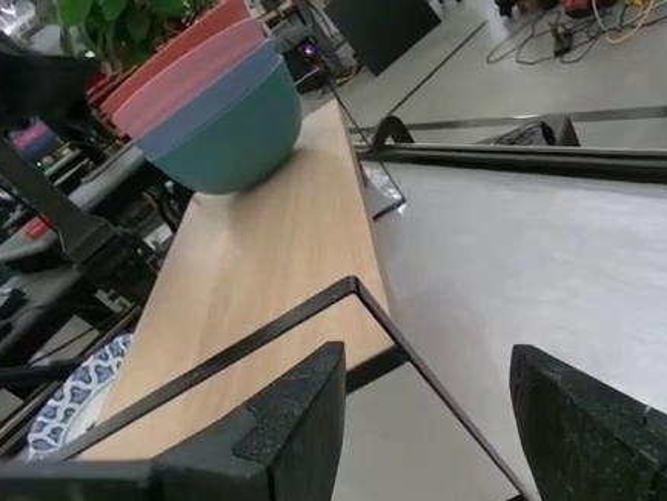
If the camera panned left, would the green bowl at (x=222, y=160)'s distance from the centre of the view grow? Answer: no
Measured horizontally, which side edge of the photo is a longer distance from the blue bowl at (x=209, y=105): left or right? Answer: right
